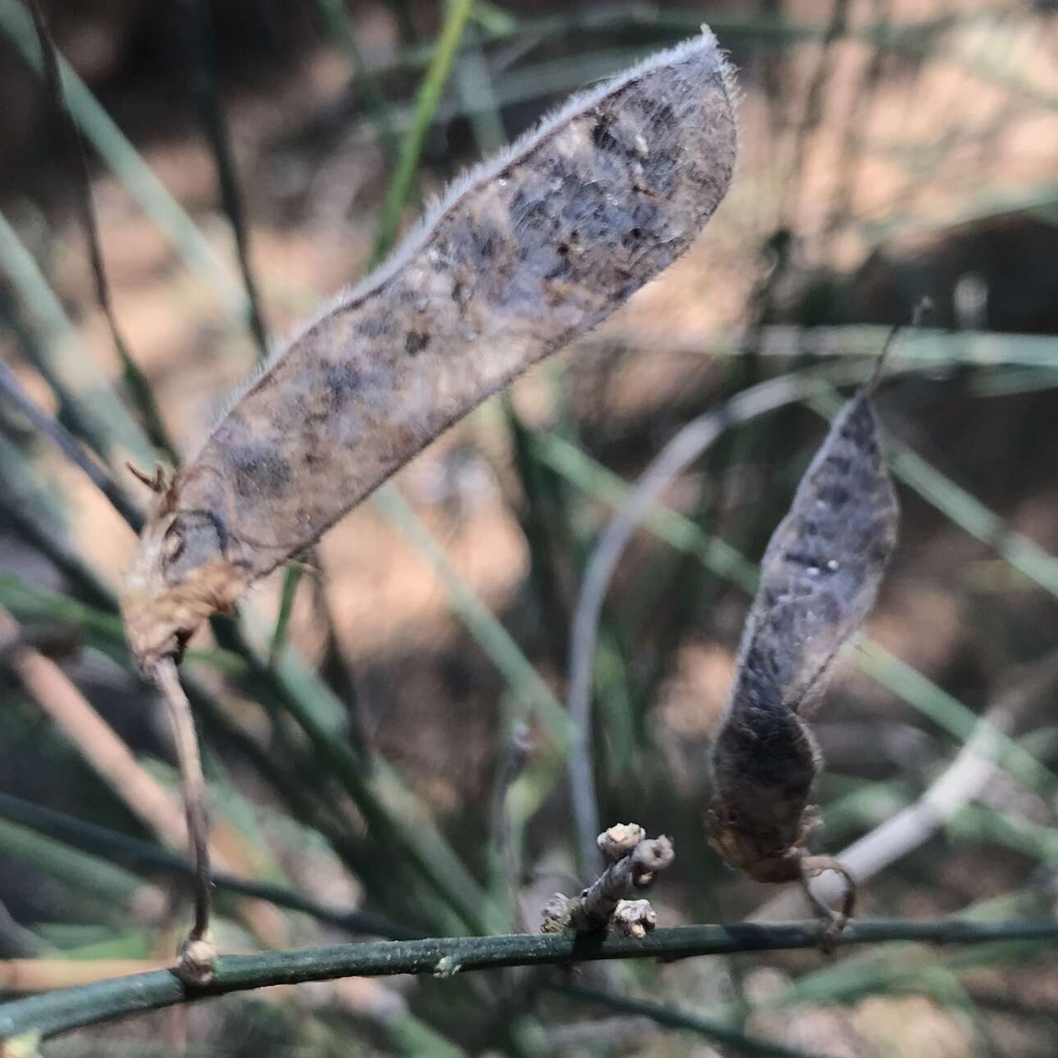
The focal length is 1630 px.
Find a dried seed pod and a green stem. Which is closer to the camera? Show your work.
Dried seed pod: at (422, 357), depth ≈ 8.1 cm
Green stem: at (424, 108), depth ≈ 11.4 cm
Comparison: 8.1 < 11.4
Closer to the camera: dried seed pod
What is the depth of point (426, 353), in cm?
8.1
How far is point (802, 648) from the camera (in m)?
0.086
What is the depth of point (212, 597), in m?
0.079
